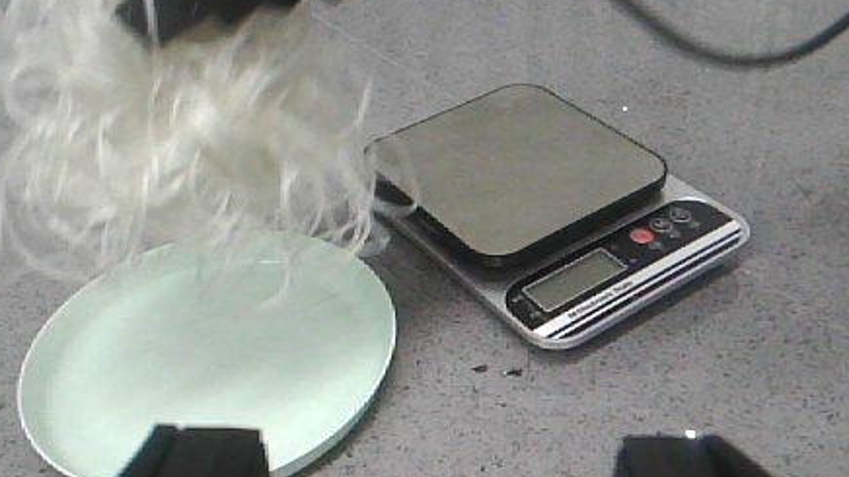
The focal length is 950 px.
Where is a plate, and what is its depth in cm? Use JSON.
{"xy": [213, 355], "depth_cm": 48.6}
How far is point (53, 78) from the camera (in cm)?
35.0
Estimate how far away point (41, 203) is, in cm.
35.8
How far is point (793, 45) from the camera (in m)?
0.705
